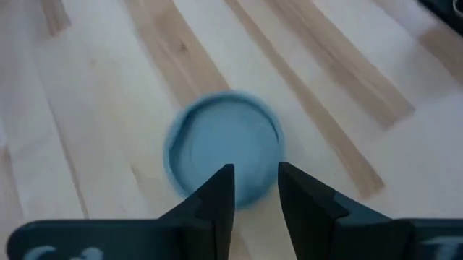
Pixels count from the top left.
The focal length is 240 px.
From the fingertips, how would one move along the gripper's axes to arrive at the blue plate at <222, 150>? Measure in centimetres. 1.6 centimeters to the left / 0.1 centimeters up / 2.2 centimeters forward
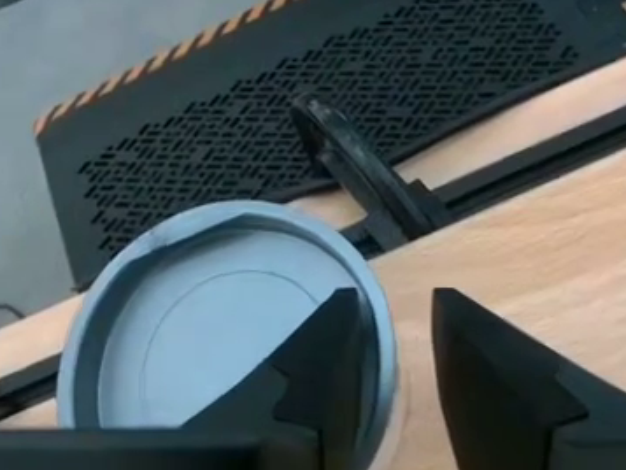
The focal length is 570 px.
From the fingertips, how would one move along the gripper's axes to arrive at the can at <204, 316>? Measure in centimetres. 3.7 centimeters to the left / 0.2 centimeters down / 0.2 centimeters forward
